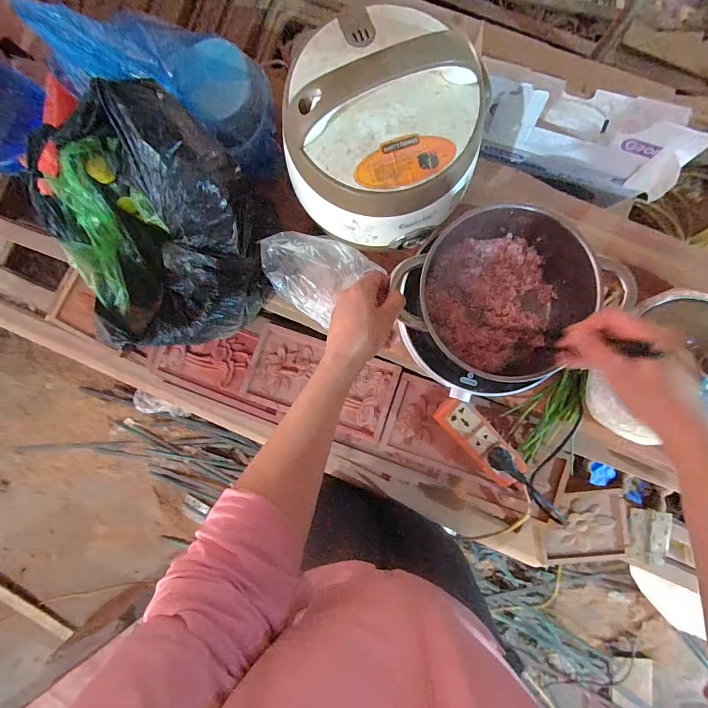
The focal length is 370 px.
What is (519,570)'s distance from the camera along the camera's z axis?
4.270 ft

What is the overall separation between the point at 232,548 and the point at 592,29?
191.5 cm

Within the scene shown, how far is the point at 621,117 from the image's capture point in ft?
1.750

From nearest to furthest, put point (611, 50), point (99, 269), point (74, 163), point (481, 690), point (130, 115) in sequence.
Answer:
point (481, 690)
point (130, 115)
point (74, 163)
point (99, 269)
point (611, 50)

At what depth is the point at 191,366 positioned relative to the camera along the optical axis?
2.174 feet

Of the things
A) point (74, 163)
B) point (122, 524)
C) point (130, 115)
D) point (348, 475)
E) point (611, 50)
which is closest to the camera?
point (130, 115)

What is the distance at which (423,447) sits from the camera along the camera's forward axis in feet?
2.005

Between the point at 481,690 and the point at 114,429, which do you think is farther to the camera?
the point at 114,429

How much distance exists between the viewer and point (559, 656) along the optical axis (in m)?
1.246

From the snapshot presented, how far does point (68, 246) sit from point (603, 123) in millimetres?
763

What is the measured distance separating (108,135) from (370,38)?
1.037 ft

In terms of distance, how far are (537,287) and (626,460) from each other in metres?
0.360

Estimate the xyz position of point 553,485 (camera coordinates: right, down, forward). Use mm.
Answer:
(357, 235, 654)

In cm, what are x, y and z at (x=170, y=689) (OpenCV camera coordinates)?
(-9.9, 18.1, 19.8)

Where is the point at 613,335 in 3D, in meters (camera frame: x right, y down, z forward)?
(0.237, -0.017, 0.334)

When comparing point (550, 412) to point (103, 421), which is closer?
point (550, 412)

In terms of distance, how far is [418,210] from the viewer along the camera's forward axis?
17.38 inches

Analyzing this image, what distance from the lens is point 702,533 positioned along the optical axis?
0.967ft

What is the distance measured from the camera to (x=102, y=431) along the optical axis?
1412 mm

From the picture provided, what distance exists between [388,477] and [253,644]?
0.523 meters

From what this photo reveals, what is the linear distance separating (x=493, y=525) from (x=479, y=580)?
2.311 feet

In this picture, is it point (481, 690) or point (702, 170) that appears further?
point (702, 170)

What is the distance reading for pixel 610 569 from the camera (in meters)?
1.259
